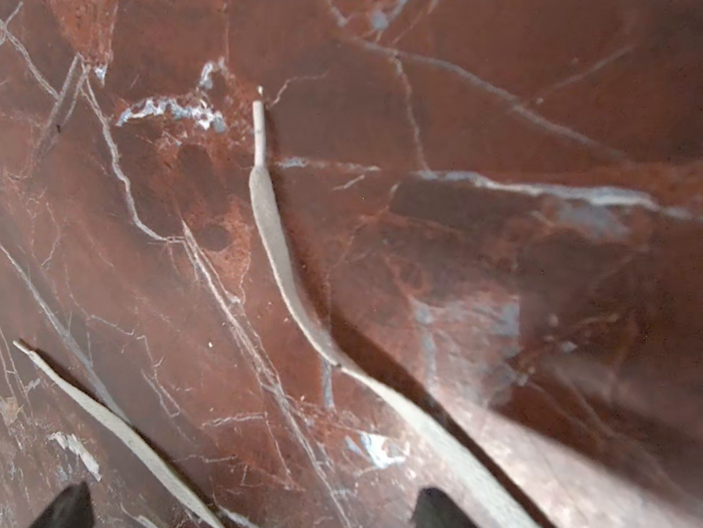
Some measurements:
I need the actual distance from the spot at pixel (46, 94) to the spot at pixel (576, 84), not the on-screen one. Roughly 19.6 centimetres.
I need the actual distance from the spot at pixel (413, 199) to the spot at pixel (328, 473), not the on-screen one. Roughly 8.5 centimetres.
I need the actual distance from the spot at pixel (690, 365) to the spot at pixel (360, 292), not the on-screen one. Roughly 6.5 centimetres.
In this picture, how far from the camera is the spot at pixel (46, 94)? Roughly 17.6 centimetres.
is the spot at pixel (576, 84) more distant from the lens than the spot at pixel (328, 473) No.
